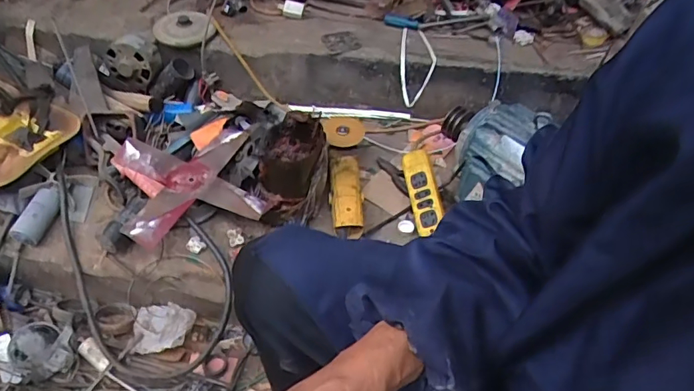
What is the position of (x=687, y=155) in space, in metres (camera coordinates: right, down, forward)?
(0.147, -0.017, 0.214)

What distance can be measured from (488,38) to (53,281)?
1094mm

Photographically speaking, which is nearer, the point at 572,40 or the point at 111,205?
the point at 111,205

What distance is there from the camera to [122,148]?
1.026 metres

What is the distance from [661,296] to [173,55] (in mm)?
1280

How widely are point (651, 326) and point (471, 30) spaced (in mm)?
1054

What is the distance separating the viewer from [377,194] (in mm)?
1062

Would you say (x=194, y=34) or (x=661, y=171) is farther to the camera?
(x=194, y=34)

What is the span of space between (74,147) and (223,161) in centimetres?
34.8

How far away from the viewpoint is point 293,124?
993 mm

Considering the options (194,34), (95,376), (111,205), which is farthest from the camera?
(194,34)

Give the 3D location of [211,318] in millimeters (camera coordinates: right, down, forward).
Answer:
(-277, 252, 1015)

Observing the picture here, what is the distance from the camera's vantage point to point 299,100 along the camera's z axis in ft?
4.309

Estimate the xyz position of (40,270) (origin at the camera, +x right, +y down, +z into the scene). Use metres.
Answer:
(-0.617, 0.152, 0.998)

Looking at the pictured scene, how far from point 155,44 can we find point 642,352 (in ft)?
4.275

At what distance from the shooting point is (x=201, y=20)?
4.181 feet

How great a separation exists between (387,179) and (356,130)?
168mm

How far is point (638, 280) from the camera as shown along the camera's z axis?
25.8 centimetres

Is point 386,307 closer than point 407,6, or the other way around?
point 386,307

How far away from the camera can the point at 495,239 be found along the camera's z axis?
38.9 cm

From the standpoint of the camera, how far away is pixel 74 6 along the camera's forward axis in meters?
1.336

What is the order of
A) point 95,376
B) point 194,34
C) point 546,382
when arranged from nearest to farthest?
point 546,382
point 95,376
point 194,34

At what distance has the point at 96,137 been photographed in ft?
3.497
